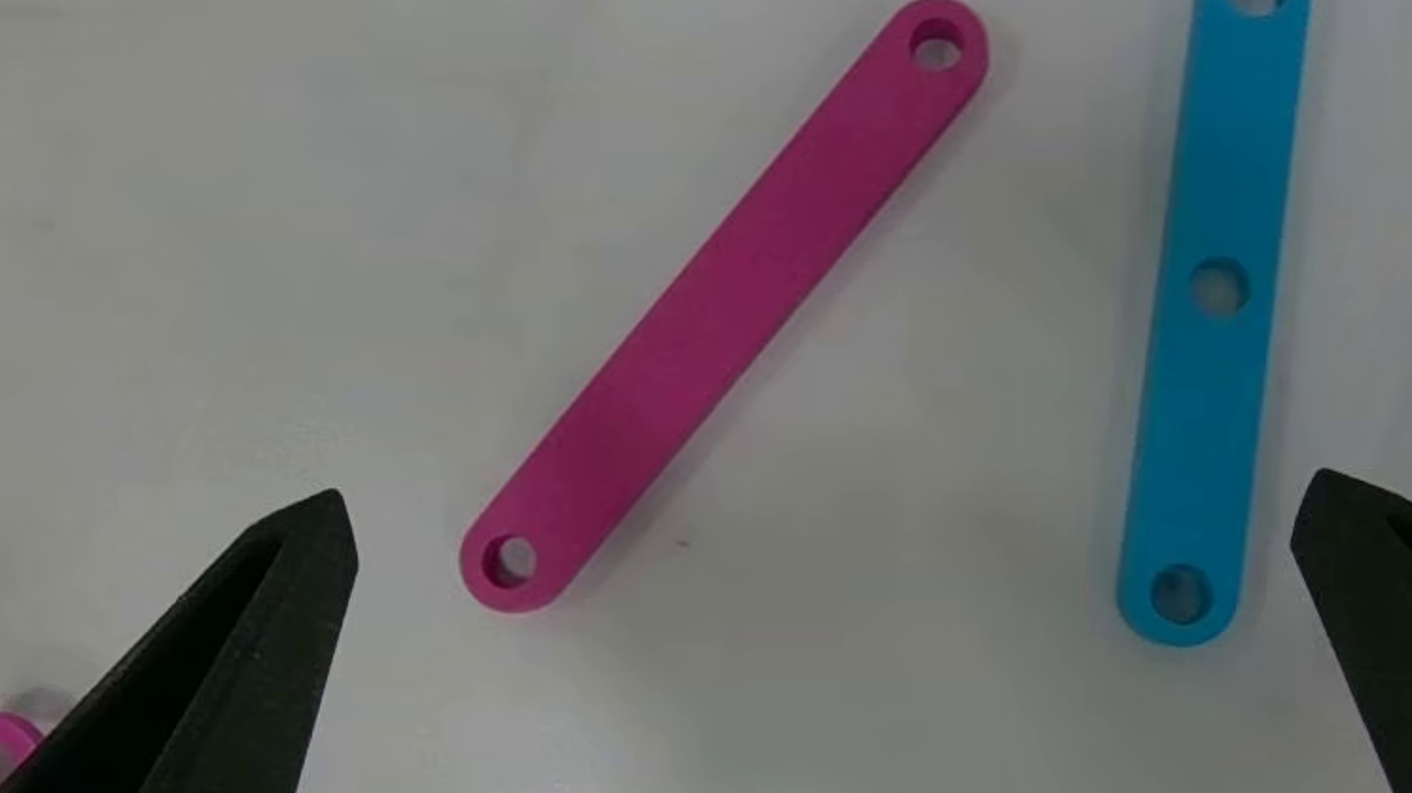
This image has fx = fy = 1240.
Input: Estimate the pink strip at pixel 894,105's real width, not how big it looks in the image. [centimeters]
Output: About 1.9 cm across.
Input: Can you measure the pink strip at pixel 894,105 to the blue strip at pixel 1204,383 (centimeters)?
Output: 6.9 cm or so.
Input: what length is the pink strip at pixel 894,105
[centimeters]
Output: About 12.8 cm, I think.
